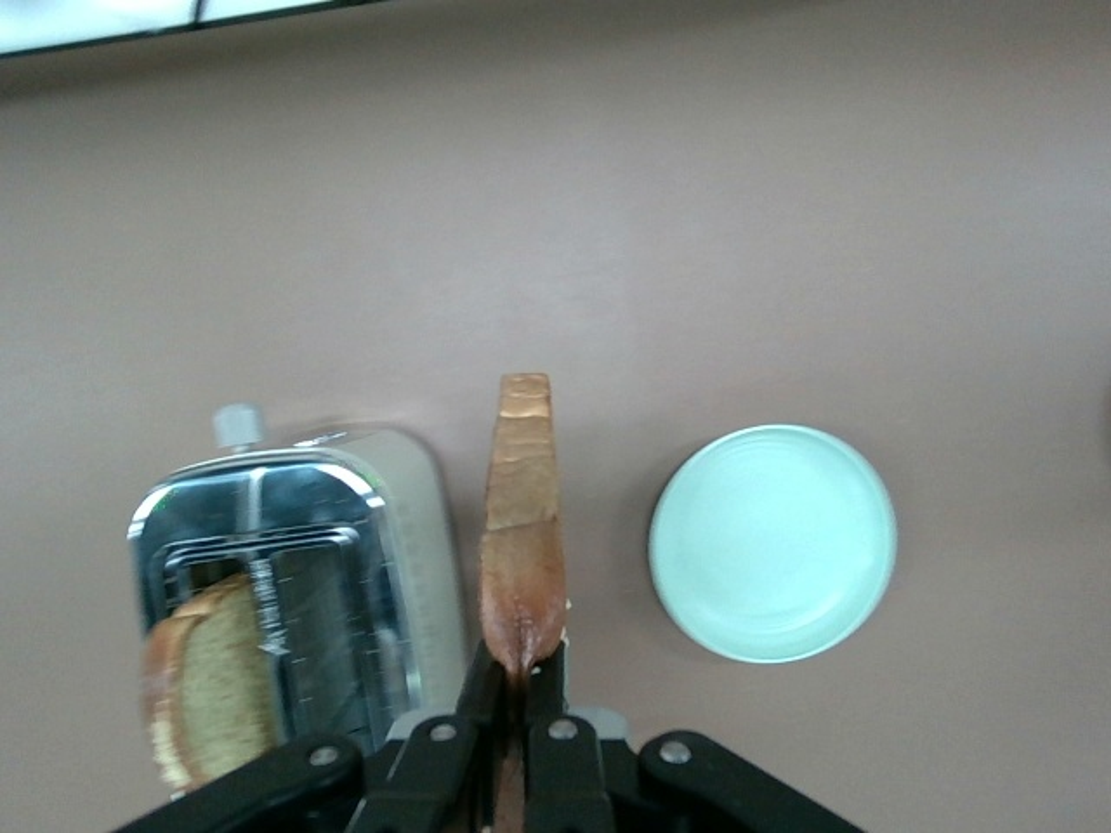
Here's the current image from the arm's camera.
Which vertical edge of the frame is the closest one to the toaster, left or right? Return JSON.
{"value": "left"}

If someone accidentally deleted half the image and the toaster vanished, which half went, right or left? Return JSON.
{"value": "left"}

